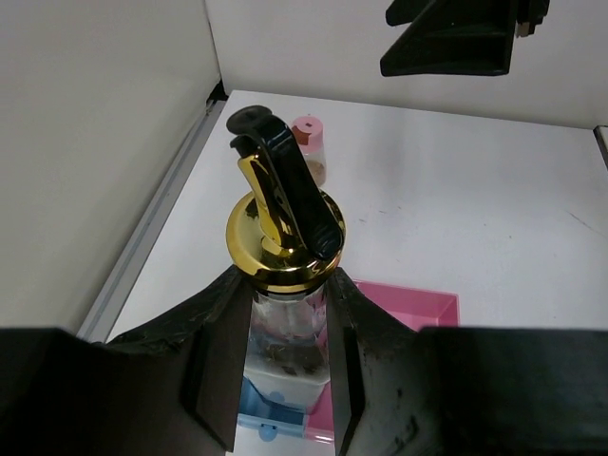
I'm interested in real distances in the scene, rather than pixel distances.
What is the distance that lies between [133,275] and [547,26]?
72.9 centimetres

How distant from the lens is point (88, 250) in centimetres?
48.6

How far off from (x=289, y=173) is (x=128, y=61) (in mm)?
518

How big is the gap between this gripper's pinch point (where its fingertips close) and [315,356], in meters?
0.043

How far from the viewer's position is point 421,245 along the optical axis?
54.5 cm

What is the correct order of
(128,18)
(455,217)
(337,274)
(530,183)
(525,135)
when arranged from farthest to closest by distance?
(525,135) → (530,183) → (455,217) → (128,18) → (337,274)

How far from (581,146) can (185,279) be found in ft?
2.339

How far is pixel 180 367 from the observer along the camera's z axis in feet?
0.211

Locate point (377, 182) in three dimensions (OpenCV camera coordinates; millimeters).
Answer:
(121, -80, 617)

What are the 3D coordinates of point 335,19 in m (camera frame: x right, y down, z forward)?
(0.054, -0.364, 0.636)

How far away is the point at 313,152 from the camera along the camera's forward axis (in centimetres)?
55.1

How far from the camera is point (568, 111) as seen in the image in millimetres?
675

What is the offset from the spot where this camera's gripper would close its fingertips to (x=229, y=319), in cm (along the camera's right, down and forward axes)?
(-1.5, 0.8, -4.7)

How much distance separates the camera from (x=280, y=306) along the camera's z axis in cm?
12.9

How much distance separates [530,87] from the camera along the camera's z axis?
2.150 ft

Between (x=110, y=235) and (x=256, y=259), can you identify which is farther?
(x=110, y=235)

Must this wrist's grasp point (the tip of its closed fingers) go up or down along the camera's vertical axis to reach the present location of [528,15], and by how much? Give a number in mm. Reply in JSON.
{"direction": "up", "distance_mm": 148}

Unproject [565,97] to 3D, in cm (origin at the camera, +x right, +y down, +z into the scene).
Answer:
(46.5, -23.8, 65.6)

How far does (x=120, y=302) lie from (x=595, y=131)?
86.4 centimetres

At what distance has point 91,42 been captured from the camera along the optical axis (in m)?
0.425

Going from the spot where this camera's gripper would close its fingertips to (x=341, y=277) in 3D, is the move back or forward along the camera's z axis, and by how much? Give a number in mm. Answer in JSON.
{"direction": "back", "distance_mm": 23}

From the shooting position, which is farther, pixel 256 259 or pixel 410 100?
pixel 410 100

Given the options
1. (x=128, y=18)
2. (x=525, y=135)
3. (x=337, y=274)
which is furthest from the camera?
(x=525, y=135)

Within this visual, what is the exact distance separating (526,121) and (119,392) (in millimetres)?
831

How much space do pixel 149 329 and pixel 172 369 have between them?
25mm

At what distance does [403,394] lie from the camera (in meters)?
0.047

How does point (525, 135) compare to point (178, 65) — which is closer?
point (178, 65)
